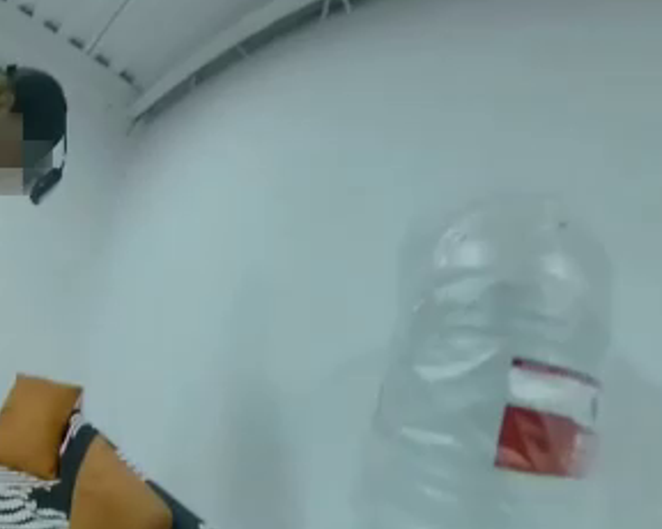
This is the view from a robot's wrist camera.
Operator: Which is farther out, the point at (449, 290) or the point at (571, 456)? Tell me briefly.
Robot: That would be the point at (449, 290).
Operator: Along the viewing direction, how far away is the point at (513, 500)? A rough figure will do. Tell me briefly.
Robot: I'd estimate 21 cm.
Operator: Could you check which is nearer to the camera, the point at (417, 270) or the point at (233, 136)? Tell me briefly.
Robot: The nearer one is the point at (417, 270).
Operator: What's the range from the camera to the point at (127, 155)? A rough figure will do. Tell me briefly.
Robot: Somewhere near 271 cm.
Operator: camera to the point at (281, 403) distance pls
A rough figure will do. Tell me briefly.
Robot: Roughly 78 cm.
Operator: Can you measure the point at (571, 456) to the point at (449, 290)? A rough figure will do. Tell me briefly.
Robot: Somewhere around 19 cm.
